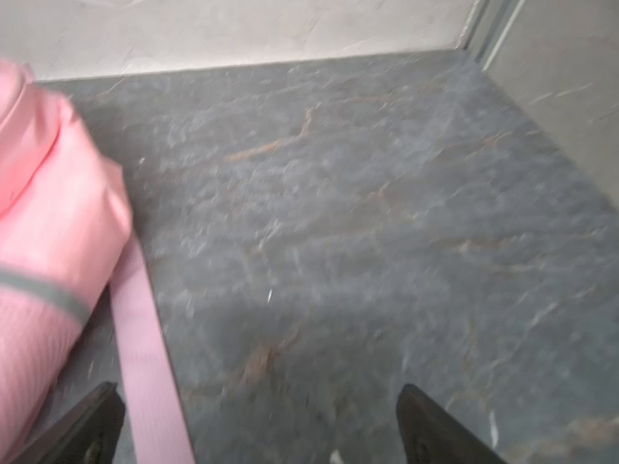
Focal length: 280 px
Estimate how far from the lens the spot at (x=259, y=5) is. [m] about 0.326 metres
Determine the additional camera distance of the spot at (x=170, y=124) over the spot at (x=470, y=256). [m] about 0.059 metres
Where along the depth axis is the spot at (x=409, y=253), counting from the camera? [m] about 0.214 metres
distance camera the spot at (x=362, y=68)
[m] about 0.364 metres
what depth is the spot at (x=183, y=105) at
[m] about 0.297 metres
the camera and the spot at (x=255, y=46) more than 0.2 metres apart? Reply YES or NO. YES
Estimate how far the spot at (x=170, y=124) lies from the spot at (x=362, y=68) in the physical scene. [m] about 0.240 metres
